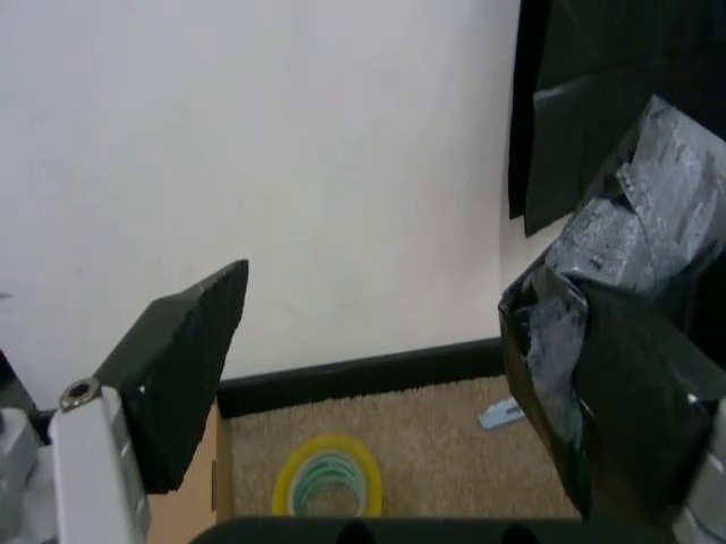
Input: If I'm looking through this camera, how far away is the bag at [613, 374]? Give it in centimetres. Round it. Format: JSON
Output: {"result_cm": 9}
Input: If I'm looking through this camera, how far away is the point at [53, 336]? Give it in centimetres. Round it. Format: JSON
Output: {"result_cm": 44}
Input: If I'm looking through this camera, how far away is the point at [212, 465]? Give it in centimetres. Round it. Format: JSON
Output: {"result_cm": 42}
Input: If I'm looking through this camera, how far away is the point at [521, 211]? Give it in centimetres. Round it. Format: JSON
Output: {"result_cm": 41}
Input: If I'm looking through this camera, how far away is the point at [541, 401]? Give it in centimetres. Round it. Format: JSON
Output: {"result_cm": 11}
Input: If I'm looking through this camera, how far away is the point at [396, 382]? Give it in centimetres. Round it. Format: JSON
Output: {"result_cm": 53}
